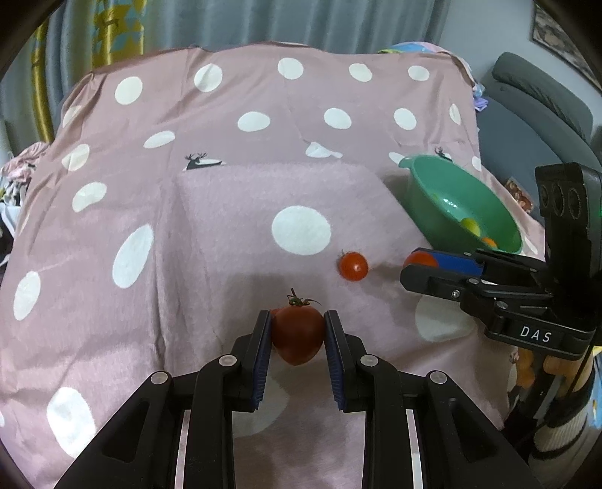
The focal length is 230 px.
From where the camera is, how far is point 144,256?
0.177 meters

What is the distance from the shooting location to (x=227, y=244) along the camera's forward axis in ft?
0.759

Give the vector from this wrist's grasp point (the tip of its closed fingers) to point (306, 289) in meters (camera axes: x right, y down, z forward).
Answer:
(0.007, -0.004, 0.086)

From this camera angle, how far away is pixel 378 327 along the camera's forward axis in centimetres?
19.7

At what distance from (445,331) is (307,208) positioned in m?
0.208

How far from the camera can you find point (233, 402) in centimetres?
6.5

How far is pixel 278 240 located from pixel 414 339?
6.76 inches

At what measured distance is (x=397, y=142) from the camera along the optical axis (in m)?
0.481

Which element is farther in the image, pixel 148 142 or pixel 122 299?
pixel 148 142

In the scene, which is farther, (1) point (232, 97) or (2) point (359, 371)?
(1) point (232, 97)

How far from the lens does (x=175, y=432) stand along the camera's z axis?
5.0cm

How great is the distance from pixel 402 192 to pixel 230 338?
32.9 cm

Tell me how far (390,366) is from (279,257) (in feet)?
0.575

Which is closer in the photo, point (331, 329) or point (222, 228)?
point (331, 329)

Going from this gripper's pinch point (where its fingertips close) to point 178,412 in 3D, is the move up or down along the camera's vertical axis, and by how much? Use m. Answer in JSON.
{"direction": "down", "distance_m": 0.019}

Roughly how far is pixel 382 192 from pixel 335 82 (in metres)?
0.402

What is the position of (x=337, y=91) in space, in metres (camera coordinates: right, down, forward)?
(0.096, -0.416, 0.470)

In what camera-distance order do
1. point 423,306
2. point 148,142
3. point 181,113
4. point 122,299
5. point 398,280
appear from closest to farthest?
point 122,299, point 423,306, point 398,280, point 148,142, point 181,113

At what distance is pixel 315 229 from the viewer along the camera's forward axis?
26.4 centimetres

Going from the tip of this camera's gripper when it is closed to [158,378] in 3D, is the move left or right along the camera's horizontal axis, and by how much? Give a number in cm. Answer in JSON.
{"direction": "left", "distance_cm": 4.9}

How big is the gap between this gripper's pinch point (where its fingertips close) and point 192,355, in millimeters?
99

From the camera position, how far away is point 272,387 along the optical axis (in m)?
0.154

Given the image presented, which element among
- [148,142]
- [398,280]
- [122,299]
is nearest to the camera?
[122,299]

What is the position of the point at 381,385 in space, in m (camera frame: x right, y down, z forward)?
(0.027, 0.042, 0.063)

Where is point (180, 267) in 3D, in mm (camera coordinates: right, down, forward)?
(-109, 10, 194)

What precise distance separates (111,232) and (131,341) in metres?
0.156

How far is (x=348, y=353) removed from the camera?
3.25 inches
